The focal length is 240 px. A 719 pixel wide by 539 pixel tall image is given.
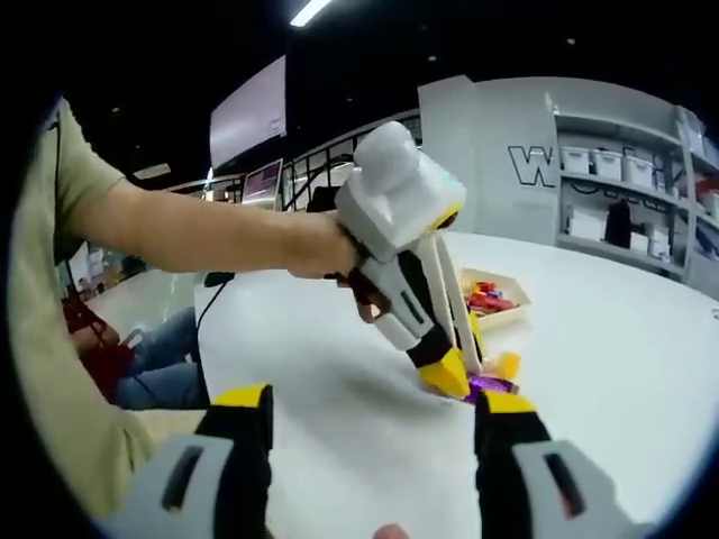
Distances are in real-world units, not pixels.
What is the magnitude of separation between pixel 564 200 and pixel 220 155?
2845mm

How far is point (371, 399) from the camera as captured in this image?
7.85 inches

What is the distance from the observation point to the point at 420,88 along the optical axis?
2220 millimetres

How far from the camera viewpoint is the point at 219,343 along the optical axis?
0.289 meters

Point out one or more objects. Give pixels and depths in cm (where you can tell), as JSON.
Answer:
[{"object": "purple packet", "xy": [491, 385]}, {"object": "container", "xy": [489, 301], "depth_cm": 33.0}]

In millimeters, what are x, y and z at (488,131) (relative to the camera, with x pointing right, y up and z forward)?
(1334, 1713, 2023)

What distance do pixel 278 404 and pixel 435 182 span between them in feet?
0.740

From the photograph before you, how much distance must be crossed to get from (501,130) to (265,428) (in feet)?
9.772

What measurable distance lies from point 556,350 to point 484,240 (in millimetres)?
783

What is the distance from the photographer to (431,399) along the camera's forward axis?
7.59 inches

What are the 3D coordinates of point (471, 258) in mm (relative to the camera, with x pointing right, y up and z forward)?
(293, 70, 639)

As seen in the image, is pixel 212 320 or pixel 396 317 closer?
pixel 396 317

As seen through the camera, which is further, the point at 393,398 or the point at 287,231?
the point at 393,398

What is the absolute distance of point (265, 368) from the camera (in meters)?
0.242

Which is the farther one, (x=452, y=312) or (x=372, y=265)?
(x=452, y=312)

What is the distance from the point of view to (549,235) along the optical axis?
0.855 metres

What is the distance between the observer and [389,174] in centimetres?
12.4

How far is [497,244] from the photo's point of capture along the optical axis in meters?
0.849
